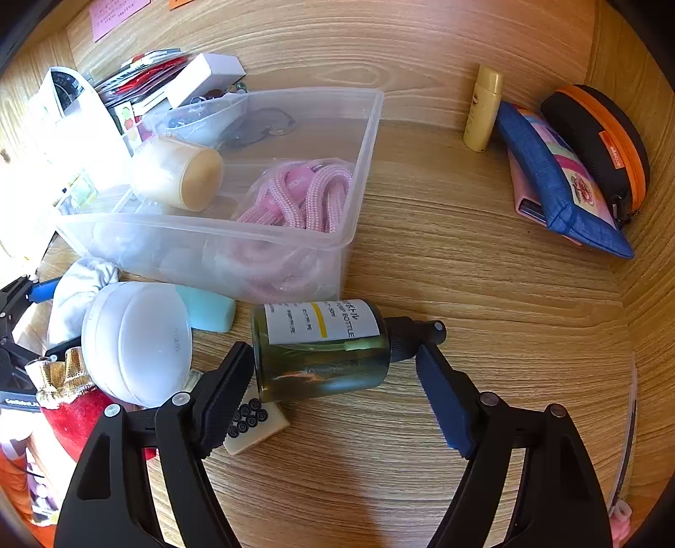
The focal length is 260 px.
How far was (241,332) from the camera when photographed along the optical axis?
0.142 meters

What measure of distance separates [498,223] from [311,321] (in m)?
0.175

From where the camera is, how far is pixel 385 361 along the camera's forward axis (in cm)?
10.1

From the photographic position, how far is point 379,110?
0.445 ft

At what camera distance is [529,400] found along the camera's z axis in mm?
107

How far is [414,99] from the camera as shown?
24.7cm

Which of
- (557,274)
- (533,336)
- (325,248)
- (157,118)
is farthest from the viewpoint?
(157,118)

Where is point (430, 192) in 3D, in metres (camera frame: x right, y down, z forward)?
(0.081, -0.073, 0.199)

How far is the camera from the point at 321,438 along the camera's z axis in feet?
0.362

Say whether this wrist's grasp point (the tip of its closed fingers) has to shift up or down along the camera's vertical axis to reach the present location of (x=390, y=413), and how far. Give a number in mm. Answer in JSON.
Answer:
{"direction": "down", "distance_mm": 30}

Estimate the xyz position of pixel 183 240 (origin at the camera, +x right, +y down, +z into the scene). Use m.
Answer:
(-0.067, -0.018, 0.102)

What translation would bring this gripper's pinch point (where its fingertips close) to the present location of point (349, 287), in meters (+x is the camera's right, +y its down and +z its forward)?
(0.008, -0.032, 0.026)

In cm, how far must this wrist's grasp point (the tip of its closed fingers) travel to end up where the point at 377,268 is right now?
6.0

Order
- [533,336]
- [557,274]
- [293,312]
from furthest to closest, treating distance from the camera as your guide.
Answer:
[557,274] > [533,336] > [293,312]

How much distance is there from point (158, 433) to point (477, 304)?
16.8 centimetres

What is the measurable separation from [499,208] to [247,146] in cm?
24.7

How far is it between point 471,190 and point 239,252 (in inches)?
7.92

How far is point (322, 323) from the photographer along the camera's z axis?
0.099 meters

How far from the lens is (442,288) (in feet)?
0.496

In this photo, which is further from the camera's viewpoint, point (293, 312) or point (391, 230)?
point (391, 230)

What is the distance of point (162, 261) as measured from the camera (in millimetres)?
132

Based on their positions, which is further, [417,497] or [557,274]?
[557,274]

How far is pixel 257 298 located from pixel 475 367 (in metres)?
0.129

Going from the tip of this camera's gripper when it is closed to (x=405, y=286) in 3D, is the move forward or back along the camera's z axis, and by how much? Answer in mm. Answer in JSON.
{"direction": "forward", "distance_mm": 24}

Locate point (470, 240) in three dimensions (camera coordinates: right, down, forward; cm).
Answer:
(9.9, -2.9, 17.0)

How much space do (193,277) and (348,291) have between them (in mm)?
94
